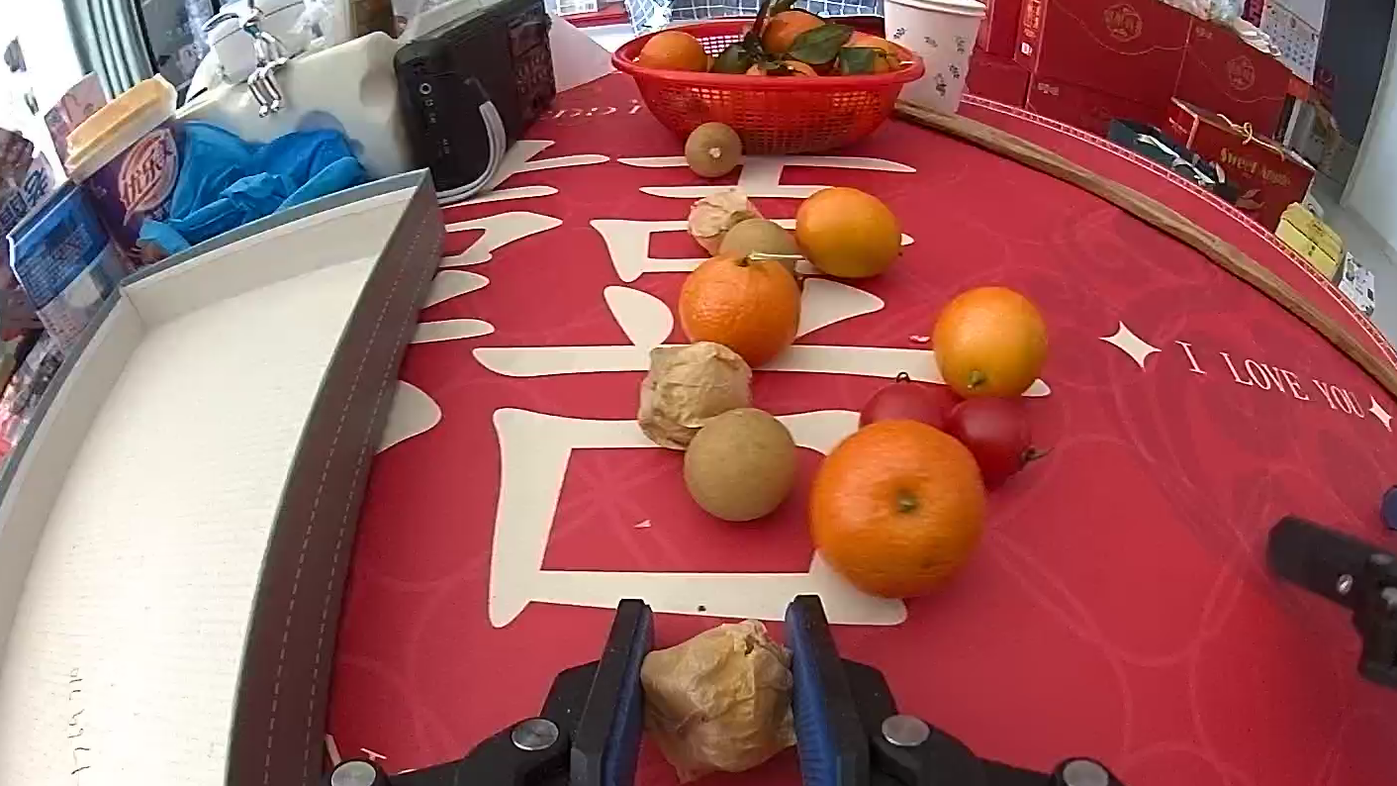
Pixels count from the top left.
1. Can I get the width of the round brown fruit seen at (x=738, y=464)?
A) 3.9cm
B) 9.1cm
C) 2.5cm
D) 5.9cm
C
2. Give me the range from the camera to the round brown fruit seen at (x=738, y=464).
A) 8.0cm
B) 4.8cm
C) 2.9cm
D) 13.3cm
D
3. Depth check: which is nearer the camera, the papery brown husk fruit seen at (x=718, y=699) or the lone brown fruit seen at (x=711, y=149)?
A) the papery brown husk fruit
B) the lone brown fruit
A
